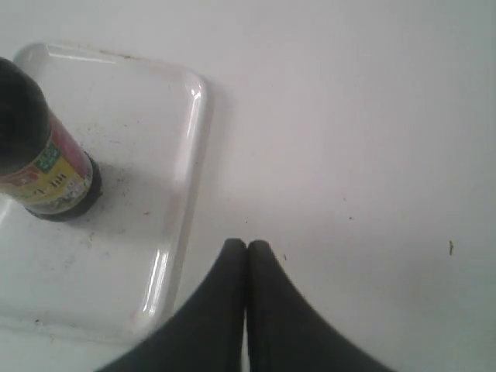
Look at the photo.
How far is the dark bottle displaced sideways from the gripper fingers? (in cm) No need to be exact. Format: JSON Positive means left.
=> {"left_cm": 13}
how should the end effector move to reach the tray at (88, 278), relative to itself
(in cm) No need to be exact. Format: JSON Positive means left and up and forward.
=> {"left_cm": 14, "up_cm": -13, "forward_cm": 18}
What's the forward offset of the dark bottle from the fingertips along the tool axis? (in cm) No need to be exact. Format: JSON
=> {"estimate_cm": 14}
